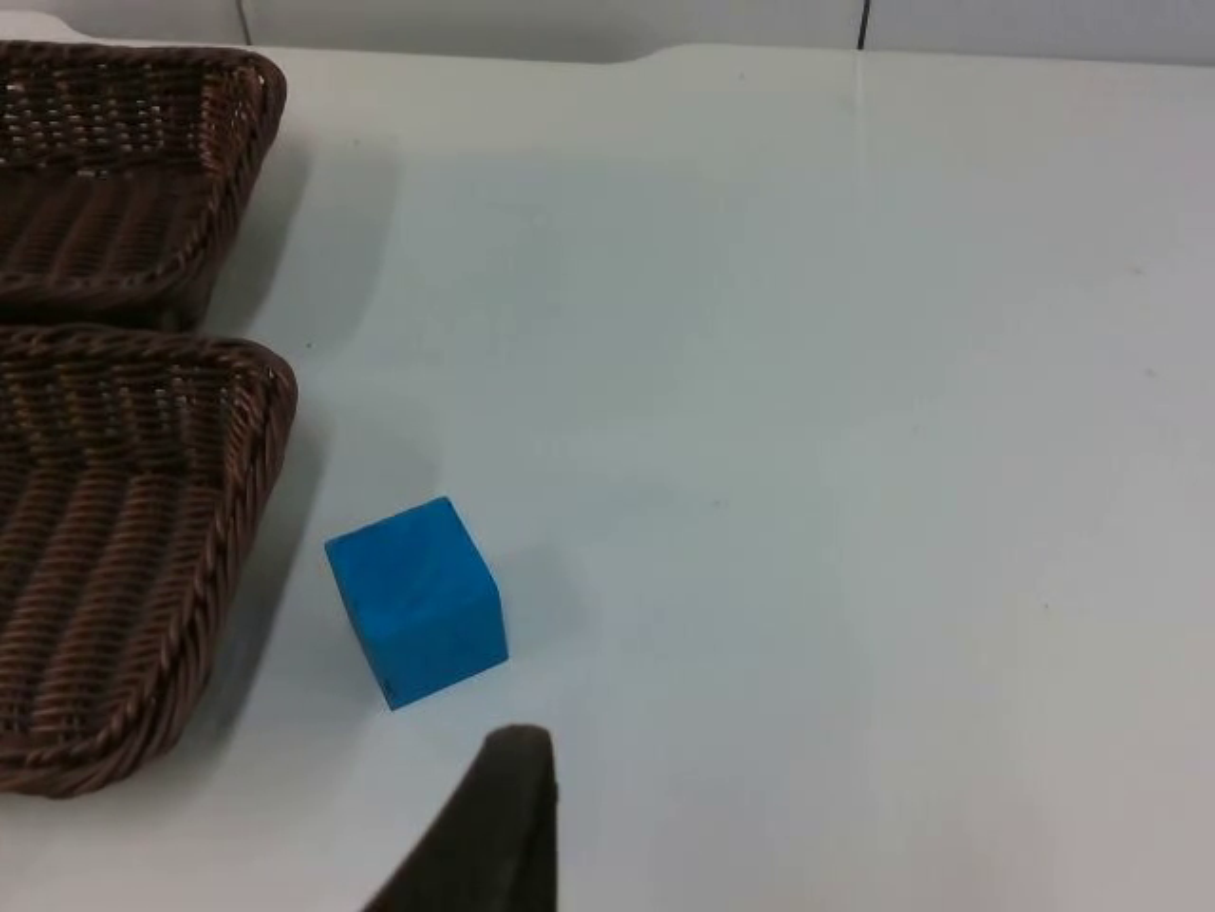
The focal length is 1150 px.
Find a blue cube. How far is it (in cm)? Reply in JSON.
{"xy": [414, 599], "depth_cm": 40.7}
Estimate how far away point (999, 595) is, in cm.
46.5
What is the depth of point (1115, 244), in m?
0.604
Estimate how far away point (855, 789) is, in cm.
41.3
